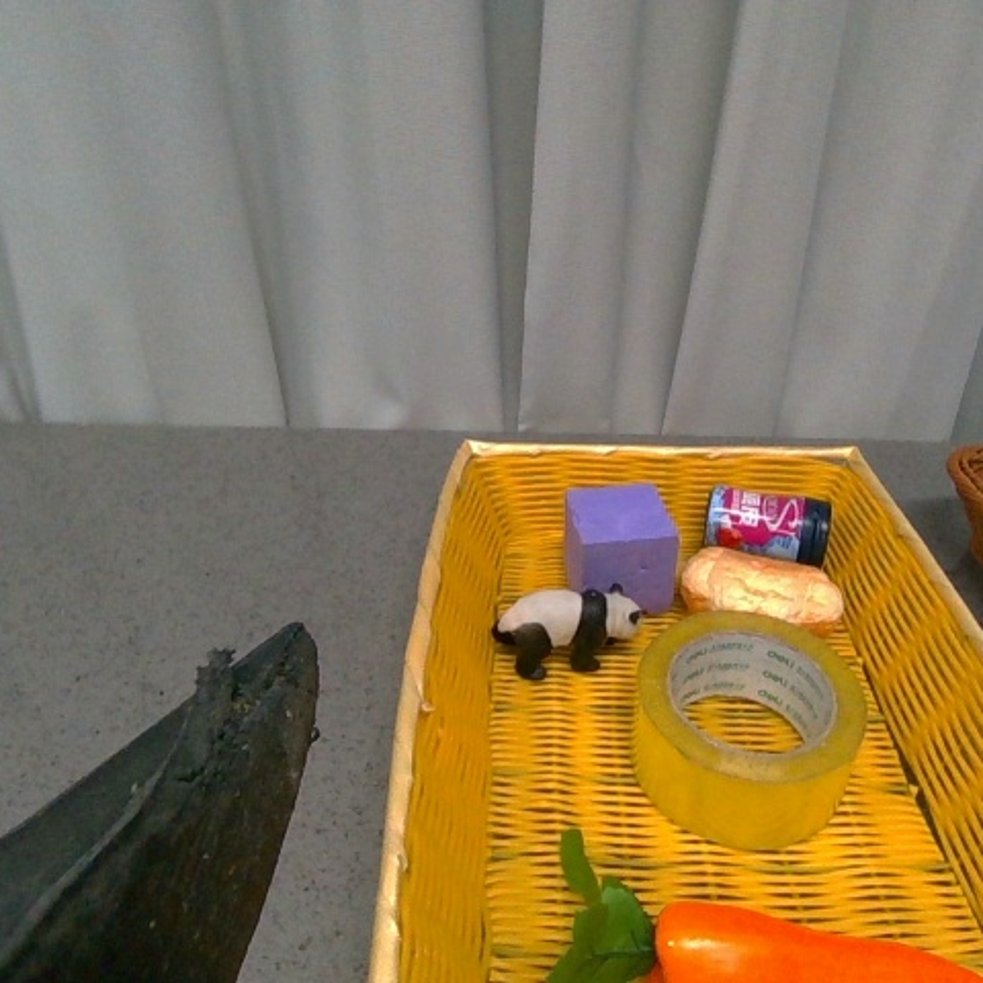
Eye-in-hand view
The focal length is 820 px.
1. tcp to the tape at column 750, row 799 along the approach axis, how far
In millimetres, please.
167
2. Q: lateral offset of the tape from the end effector's fingertips. In millimetres, please. Positive means right.
68
3. What's the distance from the claw tips to the yellow tray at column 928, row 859 (millimetres)?
351
4. vertical gripper-frame offset to the tape (millimetres)? Positive means up.
-225
